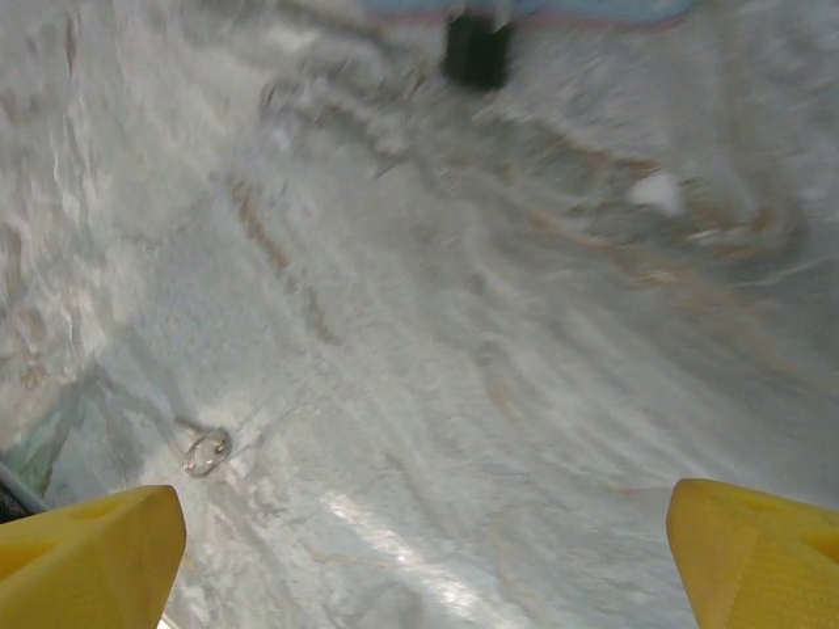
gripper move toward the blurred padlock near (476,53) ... 2.6 cm to the right, 8.1 cm up and 19.8 cm forward.
